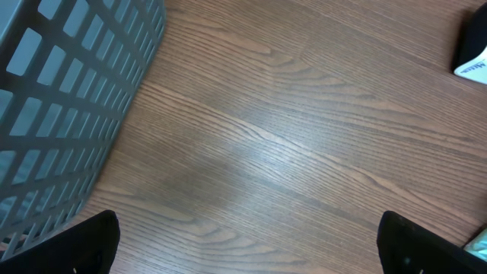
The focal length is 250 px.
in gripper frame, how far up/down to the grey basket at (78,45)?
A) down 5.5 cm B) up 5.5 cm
B
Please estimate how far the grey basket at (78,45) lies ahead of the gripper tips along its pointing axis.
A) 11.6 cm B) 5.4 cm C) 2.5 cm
A
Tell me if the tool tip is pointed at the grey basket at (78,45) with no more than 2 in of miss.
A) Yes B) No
B
